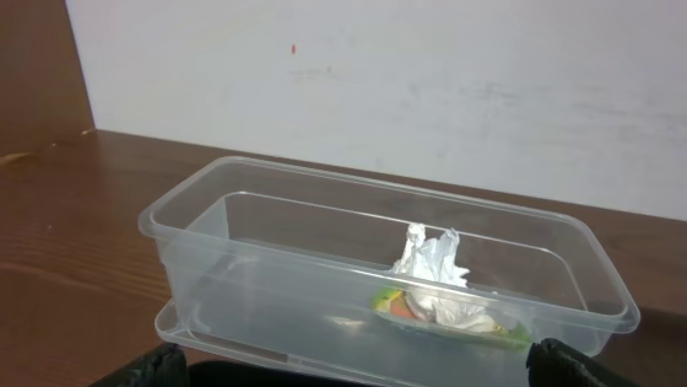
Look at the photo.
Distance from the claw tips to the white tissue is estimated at 25 cm.
